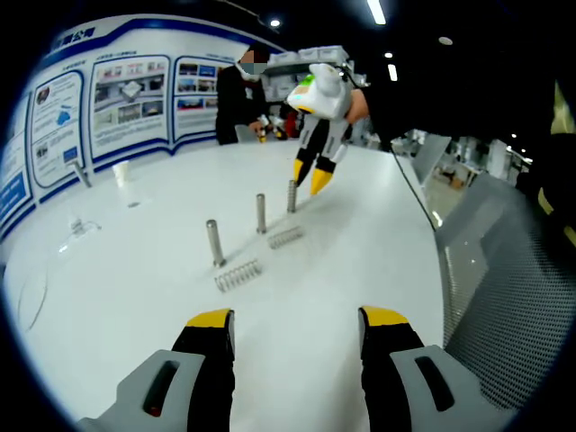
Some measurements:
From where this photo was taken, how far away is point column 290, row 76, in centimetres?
238.6
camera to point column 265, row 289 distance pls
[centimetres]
18.6
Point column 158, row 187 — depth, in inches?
17.2
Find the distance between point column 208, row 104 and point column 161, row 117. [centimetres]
67.1
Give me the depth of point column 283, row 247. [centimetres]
25.0
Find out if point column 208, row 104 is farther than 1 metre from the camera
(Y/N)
Y
